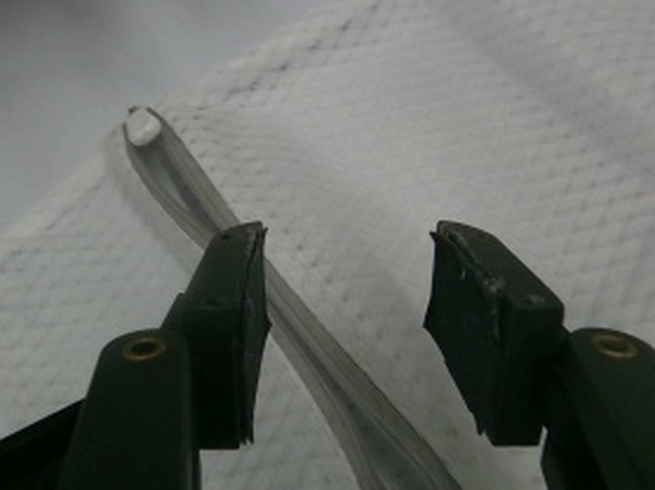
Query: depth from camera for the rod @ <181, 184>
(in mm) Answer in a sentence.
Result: Looking through the camera, the rod @ <181, 184> is about 164 mm away.
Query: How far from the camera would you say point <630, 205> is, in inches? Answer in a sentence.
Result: The z-distance from the camera to point <630, 205> is 5.7 in.
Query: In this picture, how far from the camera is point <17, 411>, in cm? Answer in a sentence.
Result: Point <17, 411> has a depth from the camera of 14.5 cm.
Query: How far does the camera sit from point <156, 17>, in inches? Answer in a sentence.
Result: The depth of point <156, 17> is 8.2 in.
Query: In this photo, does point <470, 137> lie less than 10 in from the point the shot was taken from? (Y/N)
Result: Y
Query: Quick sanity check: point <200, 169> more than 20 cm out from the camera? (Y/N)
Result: N
